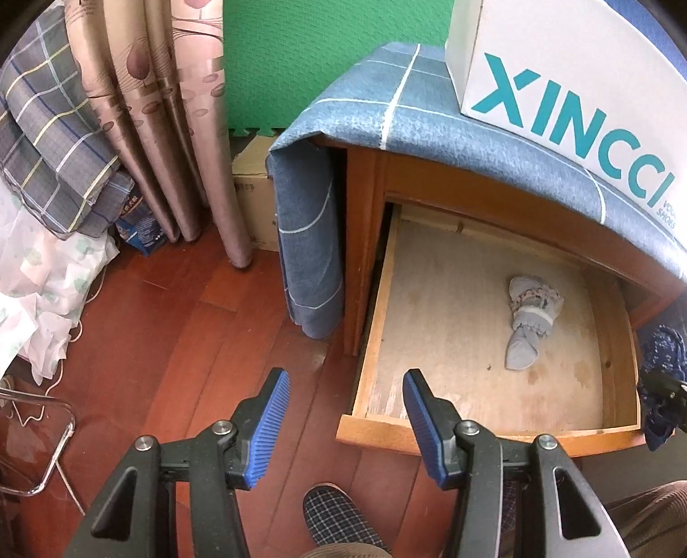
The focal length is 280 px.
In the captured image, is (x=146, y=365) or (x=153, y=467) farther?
(x=146, y=365)

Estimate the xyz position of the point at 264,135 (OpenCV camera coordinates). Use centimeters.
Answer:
(-19.3, -35.7, 60.2)

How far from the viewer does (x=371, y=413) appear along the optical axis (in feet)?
0.788

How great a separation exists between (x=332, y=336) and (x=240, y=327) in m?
0.199

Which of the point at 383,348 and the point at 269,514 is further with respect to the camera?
the point at 269,514

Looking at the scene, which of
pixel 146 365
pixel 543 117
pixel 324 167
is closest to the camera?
pixel 543 117

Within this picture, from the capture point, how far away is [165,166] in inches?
19.25

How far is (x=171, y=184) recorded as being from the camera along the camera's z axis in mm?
530

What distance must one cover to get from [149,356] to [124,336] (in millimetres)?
121

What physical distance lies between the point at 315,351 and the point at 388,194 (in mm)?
398

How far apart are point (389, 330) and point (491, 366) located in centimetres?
12.5

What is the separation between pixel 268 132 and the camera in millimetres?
595

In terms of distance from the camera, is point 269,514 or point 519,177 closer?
point 519,177

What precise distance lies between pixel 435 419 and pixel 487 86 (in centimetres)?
15.7

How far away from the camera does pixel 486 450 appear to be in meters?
0.058

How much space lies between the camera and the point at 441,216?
1.186 feet

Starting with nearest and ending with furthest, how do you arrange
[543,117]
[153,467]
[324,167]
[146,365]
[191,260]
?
[153,467]
[543,117]
[324,167]
[146,365]
[191,260]

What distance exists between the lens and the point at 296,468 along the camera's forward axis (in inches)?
15.93

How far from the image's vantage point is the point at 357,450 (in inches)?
16.72

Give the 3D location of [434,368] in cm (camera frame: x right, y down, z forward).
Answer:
(9.5, 9.2, 26.6)

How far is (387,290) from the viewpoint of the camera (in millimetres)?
241

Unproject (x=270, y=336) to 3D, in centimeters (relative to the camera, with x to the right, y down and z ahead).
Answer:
(-15.0, 11.8, 54.8)

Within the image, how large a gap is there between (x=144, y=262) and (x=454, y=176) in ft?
2.721
